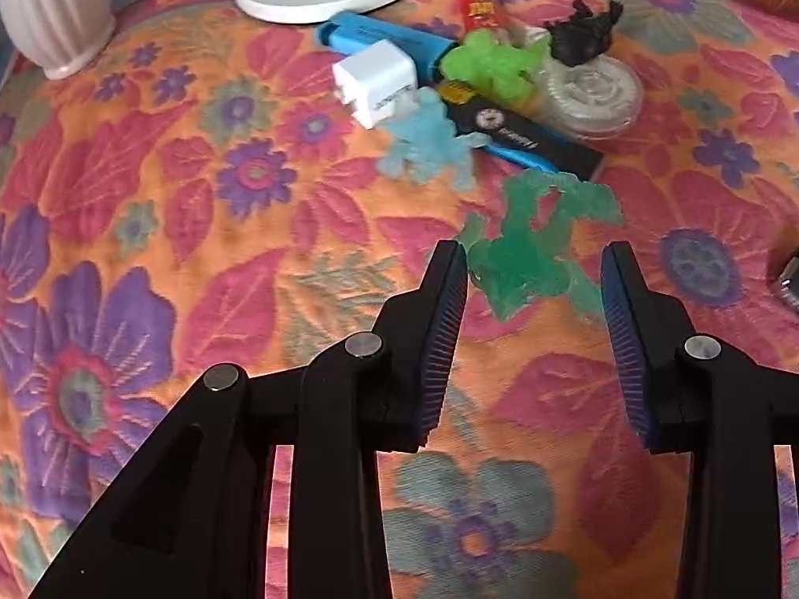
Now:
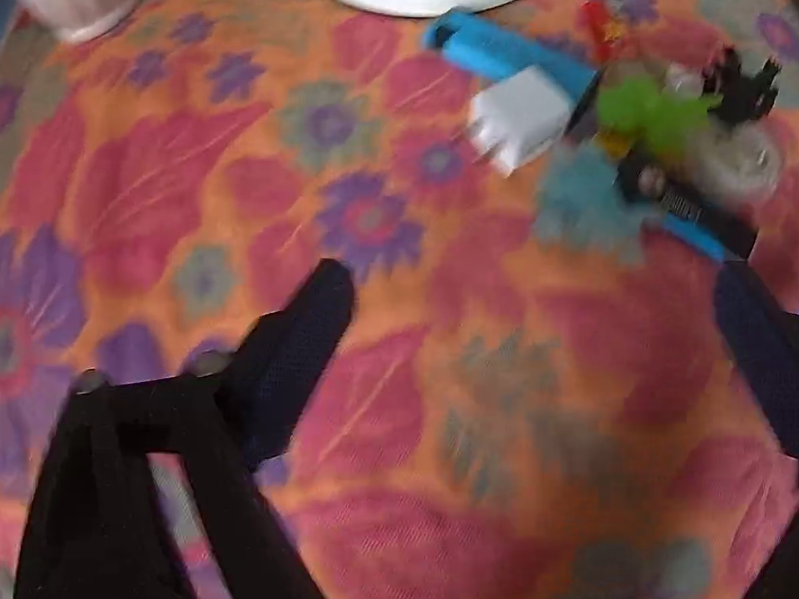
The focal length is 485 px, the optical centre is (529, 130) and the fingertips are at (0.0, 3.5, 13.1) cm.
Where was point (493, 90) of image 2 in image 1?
[345, 61]
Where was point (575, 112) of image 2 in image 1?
[427, 73]
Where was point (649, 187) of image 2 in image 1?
[487, 125]
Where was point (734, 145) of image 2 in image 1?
[582, 82]
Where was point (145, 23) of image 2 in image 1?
[110, 56]
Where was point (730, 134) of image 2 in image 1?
[578, 74]
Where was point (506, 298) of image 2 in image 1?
[354, 223]
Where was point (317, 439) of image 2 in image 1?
[192, 343]
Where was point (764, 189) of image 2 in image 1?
[617, 119]
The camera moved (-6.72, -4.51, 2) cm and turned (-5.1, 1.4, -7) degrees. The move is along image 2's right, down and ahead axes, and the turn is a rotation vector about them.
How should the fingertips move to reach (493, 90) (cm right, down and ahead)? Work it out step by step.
Match in image 1: (345, 61)
Lens distortion: too large to triangulate
Depth by eye ≈ 18.0 cm
Right of the camera = (x − centre x) × depth / focal length = (493 − 529) × 18.0 / 485 = -1.3 cm
Down from the camera = (y − centre y) × depth / focal length = (90 − 130) × 18.0 / 485 = -1.5 cm
Offset = (right, down, depth) − fingertips = (-1.3, -1.5, 18.0) − (0.0, 3.5, 13.1) = (-1.3, -5.0, 4.9) cm
Between the fingers? no
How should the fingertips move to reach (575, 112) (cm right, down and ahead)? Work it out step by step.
Match in image 1: (427, 73)
Lens distortion: small
With the camera's turn undone = (427, 73) rotated by (5.1, -1.4, 7) degrees = (423, 15)
Parallax in x = 423 − 575 = -152 px
Pixels from centre = 423 − 529 = -106 px
Depth = (focal length × move right − pixels from centre × move ahead) / parallax = (485 × (-6.72) − (-106) × 2) / (-152) = (-3259.2 − (-212)) / (-152) = -3047.2 / (-152) = 20.0 cm
Right of the camera = (x − centre x) × depth / focal length = (575 − 529) × 20.0 / 485 = 1.9 cm
Down from the camera = (y − centre y) × depth / focal length = (112 − 130) × 20.0 / 485 = -0.7 cm
Offset = (right, down, depth) − fingertips = (1.9, -0.7, 20.0) − (0.0, 3.5, 13.1) = (1.9, -4.2, 6.9) cm
Between the fingers? no
